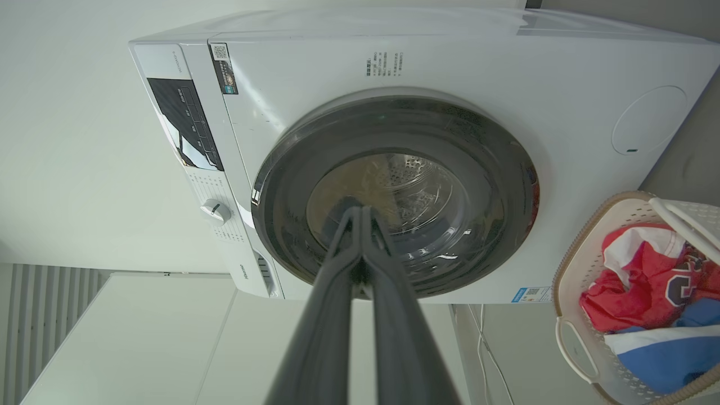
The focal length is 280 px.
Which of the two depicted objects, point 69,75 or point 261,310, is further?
point 261,310

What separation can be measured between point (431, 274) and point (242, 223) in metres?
0.415

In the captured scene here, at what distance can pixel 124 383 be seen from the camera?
113.3 cm

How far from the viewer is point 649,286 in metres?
0.409

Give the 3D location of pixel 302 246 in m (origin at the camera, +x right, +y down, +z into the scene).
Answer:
(-0.112, 0.095, 0.561)

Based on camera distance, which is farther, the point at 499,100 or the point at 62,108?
the point at 62,108

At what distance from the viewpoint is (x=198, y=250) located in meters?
1.525

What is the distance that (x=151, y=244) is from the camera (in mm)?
1473

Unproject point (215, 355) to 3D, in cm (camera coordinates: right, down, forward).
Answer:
(-63.1, 69.0, 121.0)

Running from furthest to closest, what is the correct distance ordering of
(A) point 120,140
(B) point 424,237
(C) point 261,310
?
(C) point 261,310 → (A) point 120,140 → (B) point 424,237

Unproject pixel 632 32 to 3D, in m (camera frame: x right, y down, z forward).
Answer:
(0.367, -0.224, 0.347)

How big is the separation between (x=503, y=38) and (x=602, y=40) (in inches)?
5.10

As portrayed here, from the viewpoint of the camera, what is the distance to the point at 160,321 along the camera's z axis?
137.6 cm

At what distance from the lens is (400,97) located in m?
0.337

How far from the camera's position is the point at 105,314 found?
4.669 feet

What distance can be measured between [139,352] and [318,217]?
4.407 ft

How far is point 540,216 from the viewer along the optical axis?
1.699 feet

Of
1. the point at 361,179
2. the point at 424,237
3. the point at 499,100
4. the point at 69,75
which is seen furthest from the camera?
the point at 69,75

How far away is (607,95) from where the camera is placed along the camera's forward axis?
37.7 cm

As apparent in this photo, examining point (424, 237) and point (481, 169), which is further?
point (424, 237)

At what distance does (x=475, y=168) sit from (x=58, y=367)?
1929mm

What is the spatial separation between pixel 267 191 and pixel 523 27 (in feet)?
1.421

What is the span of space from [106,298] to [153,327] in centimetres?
44.1
